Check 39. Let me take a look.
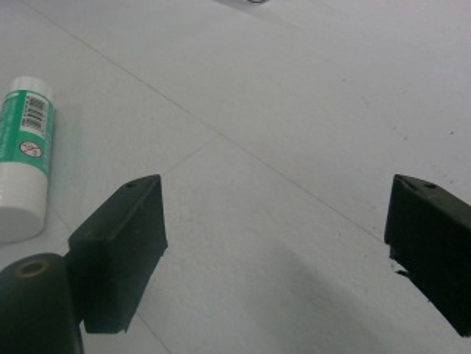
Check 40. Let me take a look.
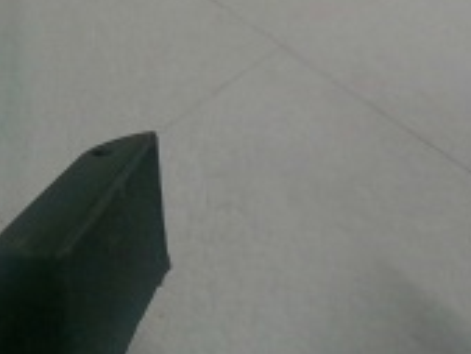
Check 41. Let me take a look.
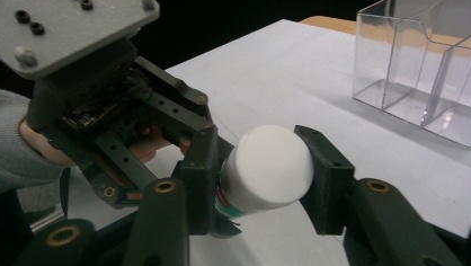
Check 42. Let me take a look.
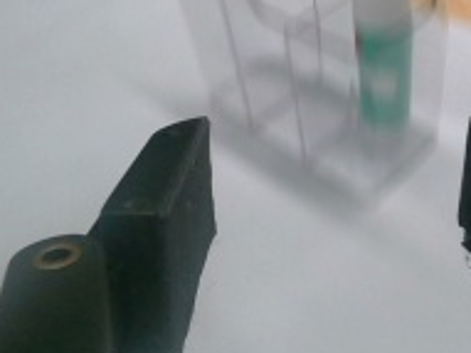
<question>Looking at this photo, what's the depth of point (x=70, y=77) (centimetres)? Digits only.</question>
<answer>36.1</answer>
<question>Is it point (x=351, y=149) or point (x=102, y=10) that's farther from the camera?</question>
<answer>point (x=102, y=10)</answer>
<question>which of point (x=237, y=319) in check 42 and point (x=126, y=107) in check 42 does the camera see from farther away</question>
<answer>point (x=126, y=107) in check 42</answer>
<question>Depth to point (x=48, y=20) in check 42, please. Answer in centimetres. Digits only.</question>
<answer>42.0</answer>
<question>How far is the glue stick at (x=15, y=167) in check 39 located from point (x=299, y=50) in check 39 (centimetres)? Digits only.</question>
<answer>20.1</answer>
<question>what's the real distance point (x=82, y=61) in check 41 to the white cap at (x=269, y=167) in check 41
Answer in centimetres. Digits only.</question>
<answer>10.6</answer>
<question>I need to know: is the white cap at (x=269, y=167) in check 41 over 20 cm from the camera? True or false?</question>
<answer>false</answer>
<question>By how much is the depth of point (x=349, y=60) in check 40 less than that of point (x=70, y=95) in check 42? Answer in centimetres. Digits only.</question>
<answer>16.7</answer>
